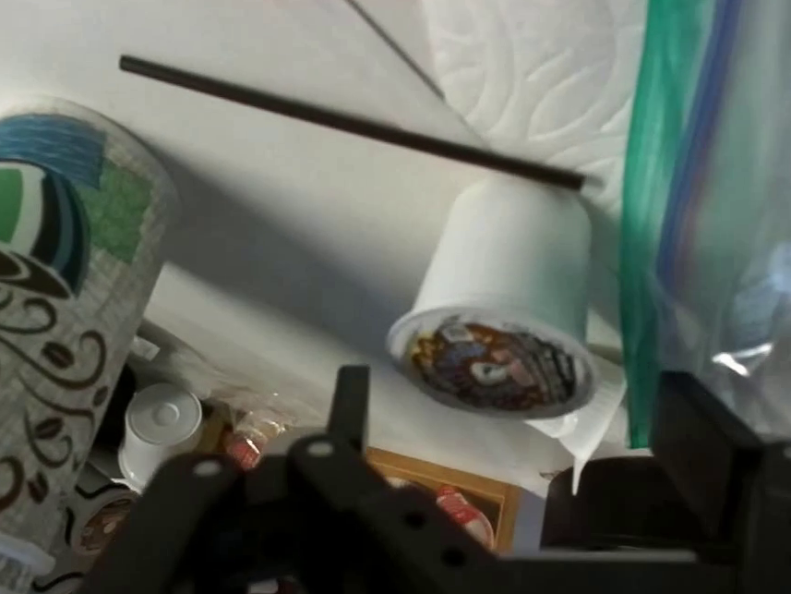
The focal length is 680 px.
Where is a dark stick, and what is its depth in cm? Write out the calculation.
Location: (353, 125)
Edges: (119, 63), (584, 184)
Apparent size = sqrt((584 - 119)**2 + (184 - 63)**2) = 480 px
Physical size ~ 12.1 cm
Distance = focal length * physical size / apparent size = 680 * 12.1 / 480 = 17.1 cm
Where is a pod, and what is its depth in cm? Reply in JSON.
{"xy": [515, 244], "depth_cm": 15.3}
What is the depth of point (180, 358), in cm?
32.9
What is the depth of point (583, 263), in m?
0.162
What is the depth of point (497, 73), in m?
0.145
